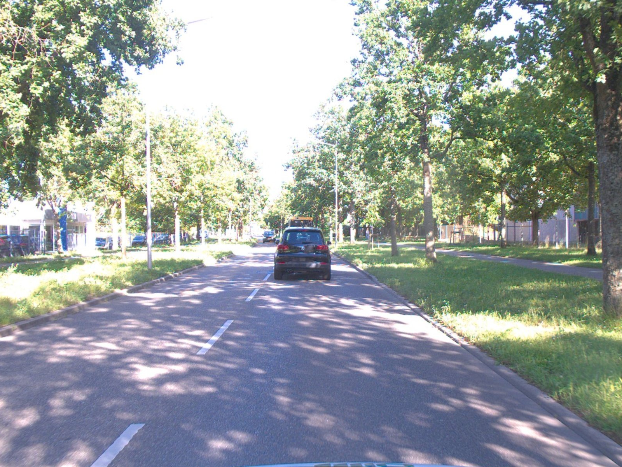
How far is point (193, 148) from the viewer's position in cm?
3831

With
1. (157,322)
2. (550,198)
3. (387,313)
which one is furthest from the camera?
(550,198)

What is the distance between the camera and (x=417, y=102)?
866 inches

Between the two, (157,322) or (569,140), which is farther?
(569,140)

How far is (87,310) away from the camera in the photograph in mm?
13194

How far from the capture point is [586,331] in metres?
8.48

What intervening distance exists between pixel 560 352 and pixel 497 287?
788cm

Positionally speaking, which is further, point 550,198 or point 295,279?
point 550,198

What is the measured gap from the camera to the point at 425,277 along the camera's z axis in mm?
18691

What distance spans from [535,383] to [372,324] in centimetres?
438

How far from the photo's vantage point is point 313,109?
56.2 m

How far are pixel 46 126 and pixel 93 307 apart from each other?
477cm

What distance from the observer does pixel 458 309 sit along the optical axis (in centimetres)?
1118

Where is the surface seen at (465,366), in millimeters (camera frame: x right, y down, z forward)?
(1782, 1462, 7193)

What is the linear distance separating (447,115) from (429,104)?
93.1 inches

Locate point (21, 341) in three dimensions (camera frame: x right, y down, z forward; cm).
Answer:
(-434, 154, 960)

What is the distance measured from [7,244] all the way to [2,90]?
32994mm

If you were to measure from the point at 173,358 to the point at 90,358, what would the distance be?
118 cm

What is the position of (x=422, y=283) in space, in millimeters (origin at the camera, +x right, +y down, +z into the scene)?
(2854, 1213, 15964)

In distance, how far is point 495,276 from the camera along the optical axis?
60.4ft

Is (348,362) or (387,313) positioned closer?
(348,362)

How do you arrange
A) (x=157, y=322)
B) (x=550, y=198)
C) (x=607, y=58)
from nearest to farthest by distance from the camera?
(x=607, y=58) → (x=157, y=322) → (x=550, y=198)

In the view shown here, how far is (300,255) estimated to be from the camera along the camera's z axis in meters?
19.2
